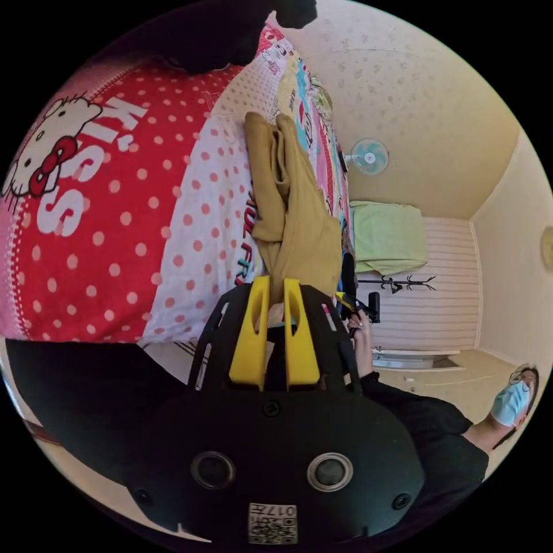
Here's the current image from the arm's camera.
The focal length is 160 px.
Operator: please estimate depth for the point at (189, 318)
Answer in millimeters. Answer in JSON.
Robot: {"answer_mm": 112}
Operator: How far away does the point at (403, 327) sit from the point where this was shot? Answer in millimeters. Answer in JSON.
Robot: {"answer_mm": 1786}
Operator: Let me know the depth of the point at (362, 220). Answer in millimeters. Answer in JSON.
Robot: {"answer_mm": 1810}
Operator: What's the difference between how far the point at (405, 261) is and how far the point at (374, 149) is from the camera? Answer in millimeters. Answer in JSON.
Robot: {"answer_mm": 763}
Operator: How far back from the lens is the point at (243, 209)? Answer in millimeters. Answer in JSON.
Robot: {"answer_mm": 144}
Operator: What's the depth to the point at (247, 200)? Answer in millimeters. Answer in JSON.
Robot: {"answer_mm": 149}
Operator: What's the distance between the point at (189, 318) and the point at (362, 220)? Answer in millimeters. Answer in JSON.
Robot: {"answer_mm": 2194}
